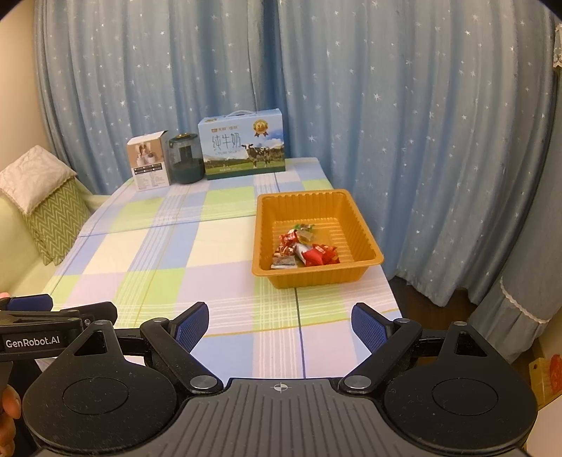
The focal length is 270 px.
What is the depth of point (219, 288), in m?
0.474
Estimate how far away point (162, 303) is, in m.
0.448
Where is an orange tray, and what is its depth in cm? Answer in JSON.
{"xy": [340, 226], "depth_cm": 60.6}
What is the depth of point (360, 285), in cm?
45.5
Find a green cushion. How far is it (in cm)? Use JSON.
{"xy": [55, 223], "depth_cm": 104.3}
